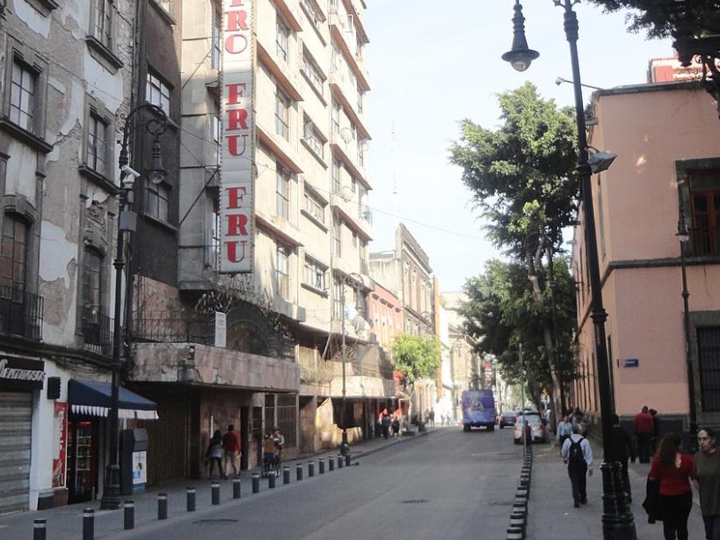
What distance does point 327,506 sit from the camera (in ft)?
66.4

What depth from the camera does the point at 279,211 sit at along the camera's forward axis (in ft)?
122

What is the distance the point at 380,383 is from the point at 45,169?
3797cm

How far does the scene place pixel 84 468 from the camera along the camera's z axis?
76.8ft

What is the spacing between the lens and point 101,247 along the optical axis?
2380 cm

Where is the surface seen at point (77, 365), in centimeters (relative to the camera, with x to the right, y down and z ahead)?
(-649, 219, 2247)

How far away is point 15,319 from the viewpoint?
64.8ft

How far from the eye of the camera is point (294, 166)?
127 feet

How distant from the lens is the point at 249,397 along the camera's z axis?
3502 cm

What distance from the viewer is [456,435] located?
63.8m

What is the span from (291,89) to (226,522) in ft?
77.6

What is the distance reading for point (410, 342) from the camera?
229ft

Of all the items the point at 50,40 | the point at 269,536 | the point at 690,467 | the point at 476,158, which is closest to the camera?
the point at 690,467

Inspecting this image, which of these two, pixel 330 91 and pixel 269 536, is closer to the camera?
pixel 269 536

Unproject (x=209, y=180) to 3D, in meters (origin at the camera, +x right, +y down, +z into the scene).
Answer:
(-4.61, -2.74, 29.59)

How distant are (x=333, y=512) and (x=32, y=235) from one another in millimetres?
8521

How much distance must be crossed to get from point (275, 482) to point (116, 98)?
11.4 meters

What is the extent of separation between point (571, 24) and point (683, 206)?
18.3 m

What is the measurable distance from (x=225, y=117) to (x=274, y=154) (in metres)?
7.93

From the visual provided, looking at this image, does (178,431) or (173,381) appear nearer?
(173,381)

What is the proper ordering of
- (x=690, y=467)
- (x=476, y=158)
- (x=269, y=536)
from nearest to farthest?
(x=690, y=467) < (x=269, y=536) < (x=476, y=158)

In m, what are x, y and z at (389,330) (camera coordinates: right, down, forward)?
(2.18, 4.35, 70.13)

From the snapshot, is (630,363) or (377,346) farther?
(377,346)
